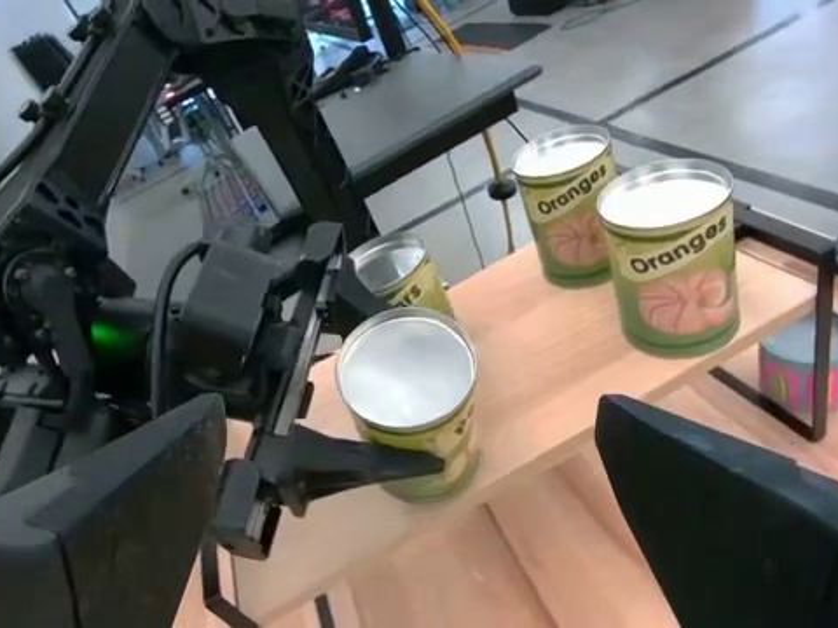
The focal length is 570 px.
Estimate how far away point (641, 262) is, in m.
0.311
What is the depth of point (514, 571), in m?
0.437
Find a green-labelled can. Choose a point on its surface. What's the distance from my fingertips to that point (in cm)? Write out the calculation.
Where the fingertips would meet: at (420, 415), depth ≈ 10.9 cm
Green-labelled can: at (667, 208), depth ≈ 30.0 cm
Forward = object depth − fingertip depth = 30.0 − 10.9 = 19.1 cm
Right of the fingertips ≈ 15.0 cm
Down from the fingertips ≈ -7.7 cm
Distance = √(forward² + right² + down²) = √(19.1² + 15.0² + (-7.7)²) = 25.5 cm
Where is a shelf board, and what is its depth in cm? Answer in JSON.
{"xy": [557, 358], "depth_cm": 38.5}
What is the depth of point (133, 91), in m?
0.307
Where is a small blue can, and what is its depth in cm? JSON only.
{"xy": [786, 374], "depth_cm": 42.0}
